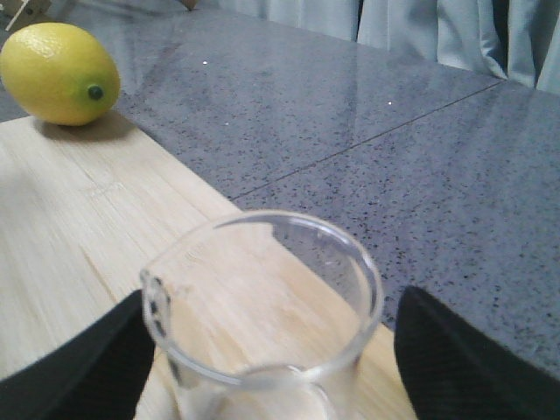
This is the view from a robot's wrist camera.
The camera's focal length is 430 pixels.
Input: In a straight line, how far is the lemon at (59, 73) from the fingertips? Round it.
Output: 22 centimeters
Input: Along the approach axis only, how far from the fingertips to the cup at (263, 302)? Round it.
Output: 4 centimeters
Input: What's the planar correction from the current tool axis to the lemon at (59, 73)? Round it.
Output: left: 13 centimeters; up: 5 centimeters
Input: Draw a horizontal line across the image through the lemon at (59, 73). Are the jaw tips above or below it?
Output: below
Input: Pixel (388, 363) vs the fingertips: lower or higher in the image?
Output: lower
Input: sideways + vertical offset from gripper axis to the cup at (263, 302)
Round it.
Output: left: 1 centimeter; down: 2 centimeters
